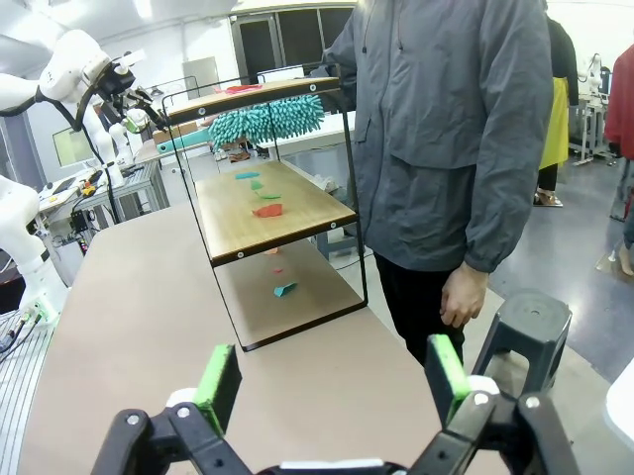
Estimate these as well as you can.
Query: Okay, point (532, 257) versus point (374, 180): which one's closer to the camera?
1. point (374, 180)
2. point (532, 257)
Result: 1
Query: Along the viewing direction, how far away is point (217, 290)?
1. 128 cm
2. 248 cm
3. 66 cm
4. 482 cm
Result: 3
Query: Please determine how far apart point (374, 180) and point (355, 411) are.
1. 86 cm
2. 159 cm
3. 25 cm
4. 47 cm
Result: 4
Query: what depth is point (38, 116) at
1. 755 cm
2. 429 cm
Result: 2
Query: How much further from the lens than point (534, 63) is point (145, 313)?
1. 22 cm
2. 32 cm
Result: 1
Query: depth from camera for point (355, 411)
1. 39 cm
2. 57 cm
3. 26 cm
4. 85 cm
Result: 1
